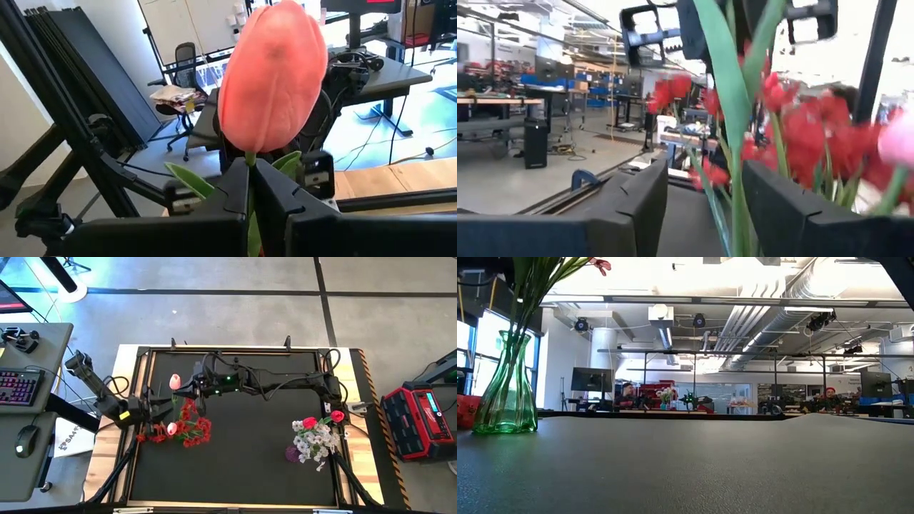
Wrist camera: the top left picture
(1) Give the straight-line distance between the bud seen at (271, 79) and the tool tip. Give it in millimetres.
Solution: 43
